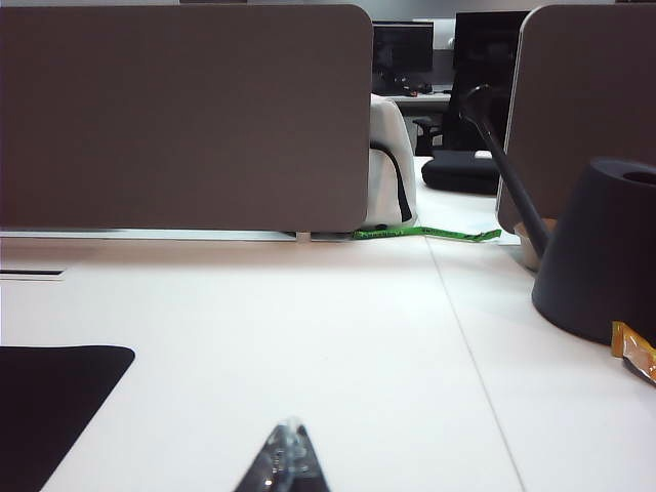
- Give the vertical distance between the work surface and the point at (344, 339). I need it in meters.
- 0.000 m
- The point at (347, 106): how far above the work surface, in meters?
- 0.214 m
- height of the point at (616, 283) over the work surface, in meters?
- 0.069 m
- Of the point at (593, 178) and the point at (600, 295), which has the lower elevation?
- the point at (600, 295)
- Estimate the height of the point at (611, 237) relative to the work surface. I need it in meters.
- 0.112 m
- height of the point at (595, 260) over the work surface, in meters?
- 0.086 m
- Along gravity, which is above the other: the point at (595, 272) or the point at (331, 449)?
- the point at (595, 272)
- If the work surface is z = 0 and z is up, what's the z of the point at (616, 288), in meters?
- 0.064 m
